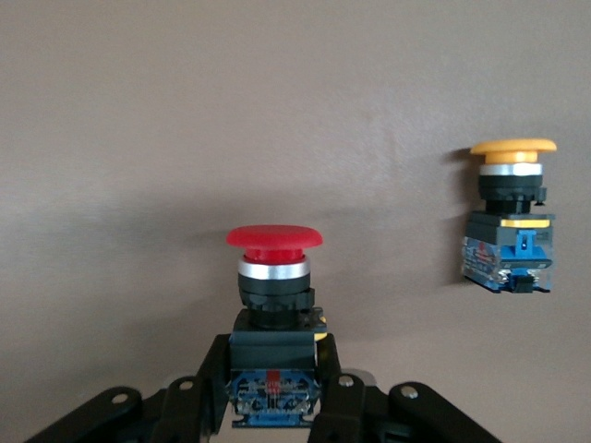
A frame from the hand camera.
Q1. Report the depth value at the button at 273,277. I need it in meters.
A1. roughly 0.139 meters

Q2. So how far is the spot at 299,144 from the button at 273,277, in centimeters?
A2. roughly 8.7 centimeters

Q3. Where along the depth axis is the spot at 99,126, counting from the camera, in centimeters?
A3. roughly 19.3 centimeters

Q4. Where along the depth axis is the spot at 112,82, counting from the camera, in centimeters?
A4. roughly 19.1 centimeters

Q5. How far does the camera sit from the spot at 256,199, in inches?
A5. roughly 7.8 inches

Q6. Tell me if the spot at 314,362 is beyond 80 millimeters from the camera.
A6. yep

